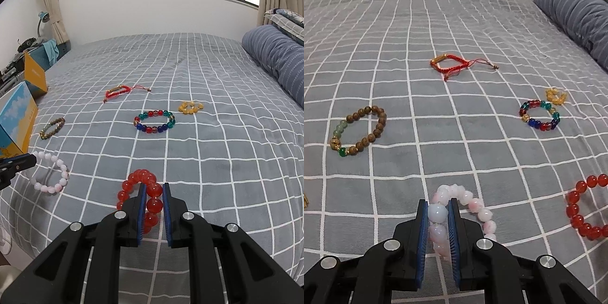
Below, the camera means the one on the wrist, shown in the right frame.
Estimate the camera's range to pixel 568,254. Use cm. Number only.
16.0
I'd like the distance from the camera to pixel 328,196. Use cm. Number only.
15.5
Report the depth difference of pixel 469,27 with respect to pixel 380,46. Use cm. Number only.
14.8
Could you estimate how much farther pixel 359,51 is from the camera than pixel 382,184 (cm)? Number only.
13.6
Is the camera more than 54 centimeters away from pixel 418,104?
no
